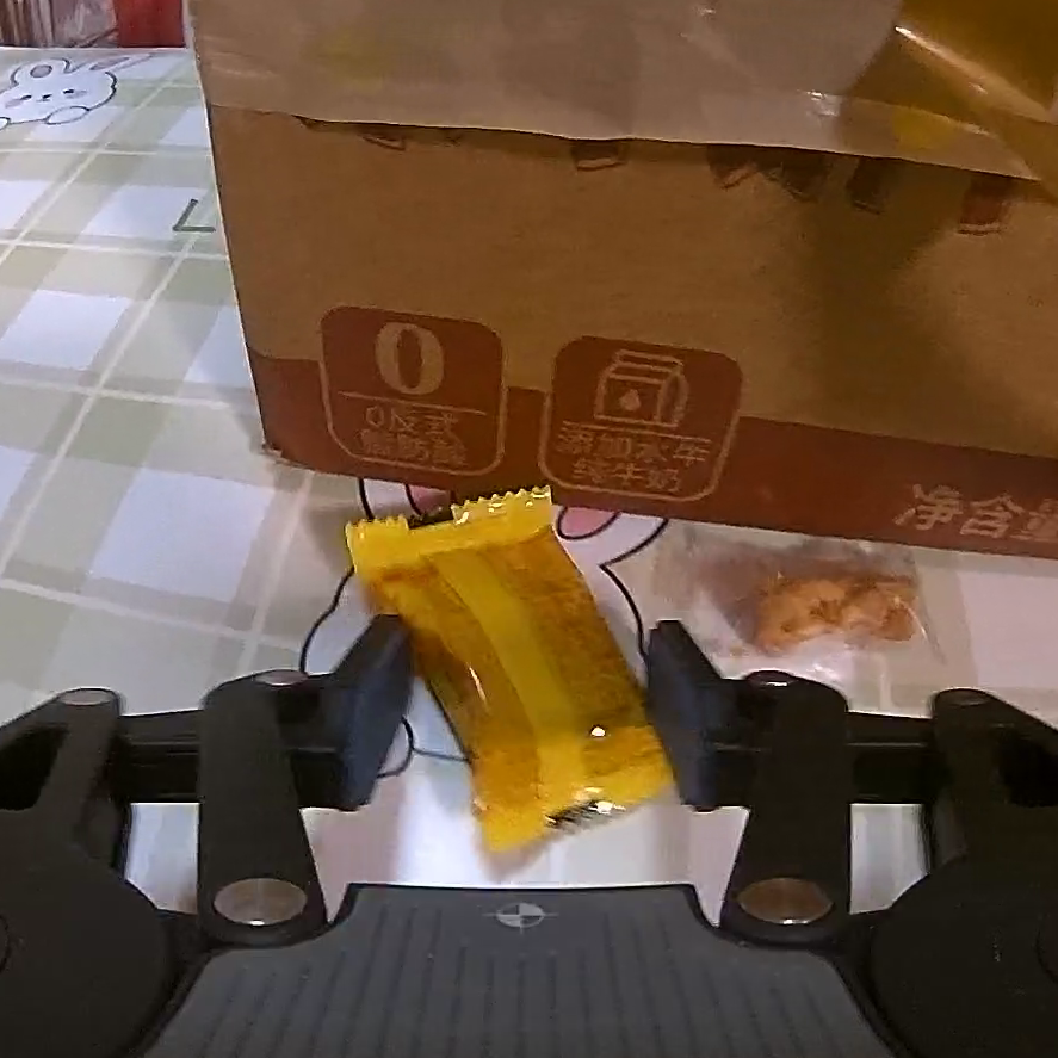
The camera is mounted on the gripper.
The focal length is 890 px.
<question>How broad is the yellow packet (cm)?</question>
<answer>3.3</answer>
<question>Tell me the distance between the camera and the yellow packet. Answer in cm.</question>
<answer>15.2</answer>
